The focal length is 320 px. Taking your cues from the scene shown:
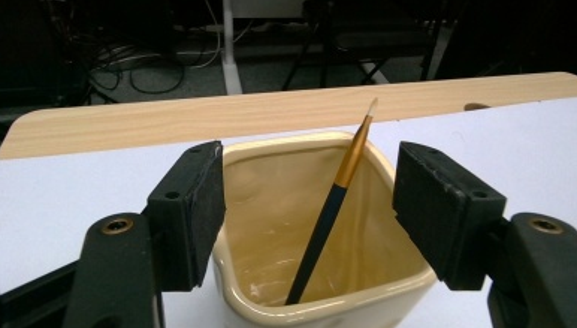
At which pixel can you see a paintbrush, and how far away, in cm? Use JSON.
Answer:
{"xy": [331, 211], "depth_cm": 15.5}

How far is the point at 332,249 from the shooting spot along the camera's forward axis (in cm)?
20.1

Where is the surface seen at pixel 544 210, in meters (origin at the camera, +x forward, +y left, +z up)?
(0.282, -0.225, -0.041)

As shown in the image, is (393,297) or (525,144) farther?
(525,144)

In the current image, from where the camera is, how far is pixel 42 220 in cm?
23.1

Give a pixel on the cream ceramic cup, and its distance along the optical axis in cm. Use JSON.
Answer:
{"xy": [323, 286], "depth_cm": 20.9}

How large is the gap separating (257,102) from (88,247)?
0.329 meters

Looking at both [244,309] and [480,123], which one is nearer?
[244,309]

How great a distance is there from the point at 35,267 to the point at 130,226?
0.195 m

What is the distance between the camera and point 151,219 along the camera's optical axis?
0.074 m

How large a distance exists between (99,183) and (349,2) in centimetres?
121.9

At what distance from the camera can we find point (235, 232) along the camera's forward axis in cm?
18.2

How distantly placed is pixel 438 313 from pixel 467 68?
1340mm

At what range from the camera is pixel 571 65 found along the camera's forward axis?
107.6cm

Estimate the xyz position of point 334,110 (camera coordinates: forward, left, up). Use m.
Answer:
(0.389, -0.055, 0.064)

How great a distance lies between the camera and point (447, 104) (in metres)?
0.425

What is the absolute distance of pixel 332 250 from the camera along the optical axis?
20.2 cm

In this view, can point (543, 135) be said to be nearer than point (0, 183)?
No

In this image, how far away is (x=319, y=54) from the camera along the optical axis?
5.610 ft
